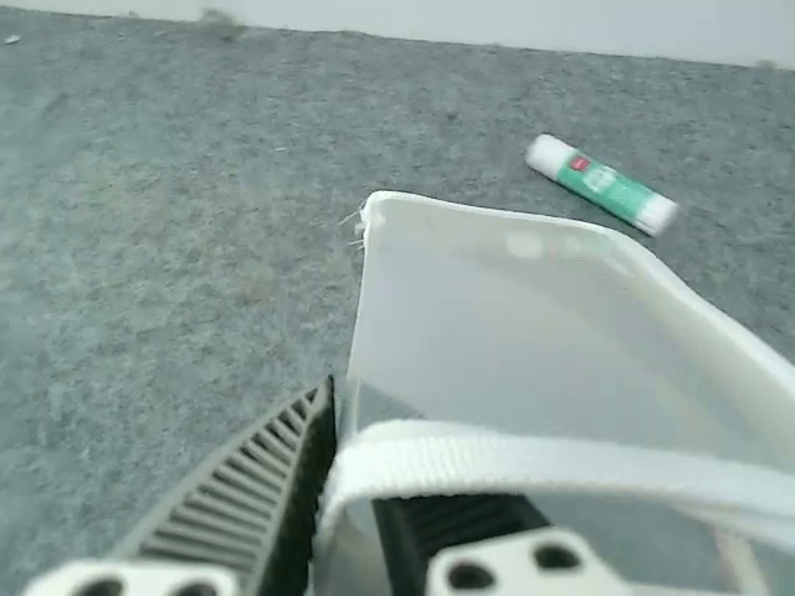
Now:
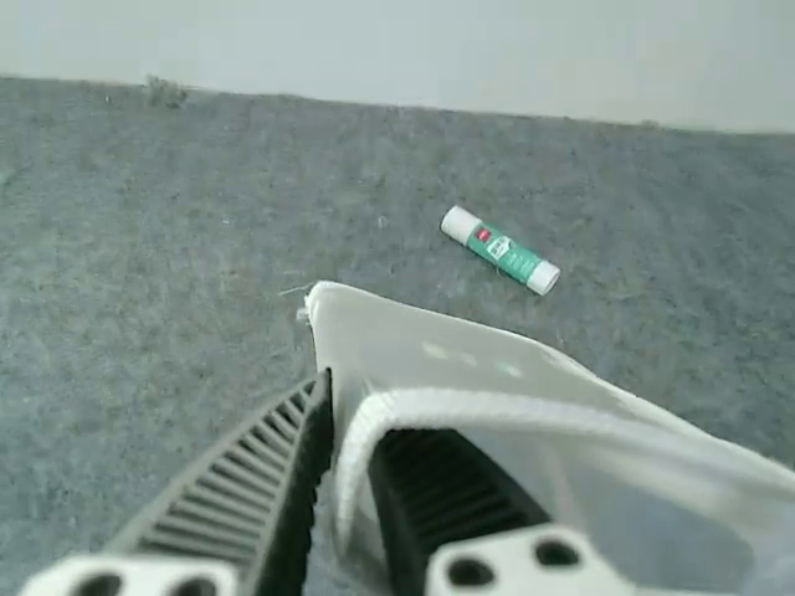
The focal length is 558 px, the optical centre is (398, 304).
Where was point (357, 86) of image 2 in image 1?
[427, 25]
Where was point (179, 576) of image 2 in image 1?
on the gripper
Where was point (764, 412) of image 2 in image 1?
out of view
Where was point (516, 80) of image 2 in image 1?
[605, 20]
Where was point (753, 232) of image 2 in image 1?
out of view
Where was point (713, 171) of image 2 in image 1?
out of view
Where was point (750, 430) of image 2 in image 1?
out of view
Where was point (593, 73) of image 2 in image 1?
[693, 15]
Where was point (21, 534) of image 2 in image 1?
[24, 464]
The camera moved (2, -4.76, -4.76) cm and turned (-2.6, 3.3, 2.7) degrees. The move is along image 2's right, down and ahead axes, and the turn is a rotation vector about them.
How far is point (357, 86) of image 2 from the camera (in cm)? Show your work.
Same point in image 1: (427, 25)
Lens distortion: small
Without the rotation = (427, 25) rotated by (2.6, -3.3, -2.7) degrees = (381, -8)
Parallax in y = -8 - 86 = -94 px
Pixels from centre = -8 - 304 = -312 px
Depth = (focal length · move down - pixels from centre · move ahead) / parallax = (558 · (-4.76) - (-312) · (-4.76)) / (-94) = (-2656.08 - 1485.12) / (-94) = -4141.2 / (-94) = 44.1 cm
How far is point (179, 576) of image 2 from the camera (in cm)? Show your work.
Same point in image 1: it moves with the camera, so can't triangulate
Depth by eye ≈ 6.9 cm
